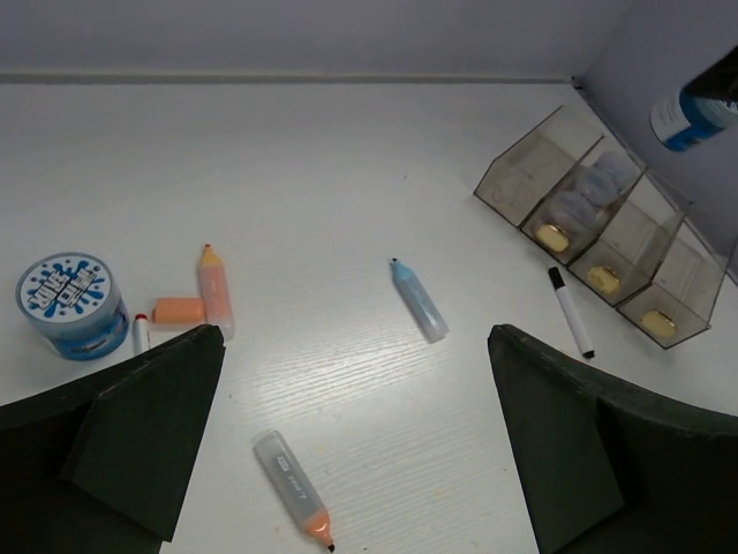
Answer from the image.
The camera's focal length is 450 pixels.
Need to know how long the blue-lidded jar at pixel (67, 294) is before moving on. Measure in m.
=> 0.087
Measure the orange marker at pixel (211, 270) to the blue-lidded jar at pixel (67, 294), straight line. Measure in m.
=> 0.128
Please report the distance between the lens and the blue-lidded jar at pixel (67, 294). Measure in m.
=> 0.324
